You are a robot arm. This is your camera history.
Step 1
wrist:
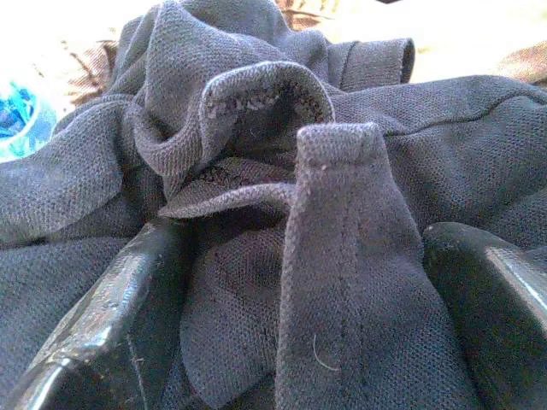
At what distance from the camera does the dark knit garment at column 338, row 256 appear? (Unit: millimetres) 64 millimeters
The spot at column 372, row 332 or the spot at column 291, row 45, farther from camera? the spot at column 291, row 45
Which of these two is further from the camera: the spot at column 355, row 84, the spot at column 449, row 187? the spot at column 355, row 84
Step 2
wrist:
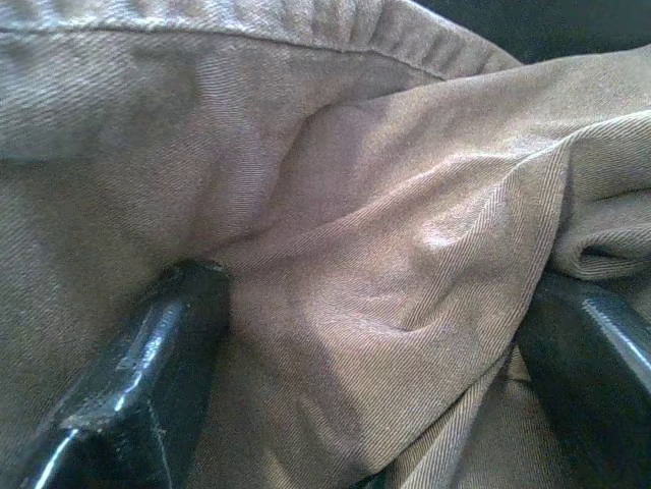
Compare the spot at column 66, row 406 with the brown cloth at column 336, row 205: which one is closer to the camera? the spot at column 66, row 406
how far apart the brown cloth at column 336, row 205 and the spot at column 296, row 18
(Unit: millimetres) 42 millimeters
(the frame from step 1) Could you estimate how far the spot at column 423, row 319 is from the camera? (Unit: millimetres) 75 millimeters
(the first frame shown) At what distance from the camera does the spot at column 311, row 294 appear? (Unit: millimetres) 62 millimeters
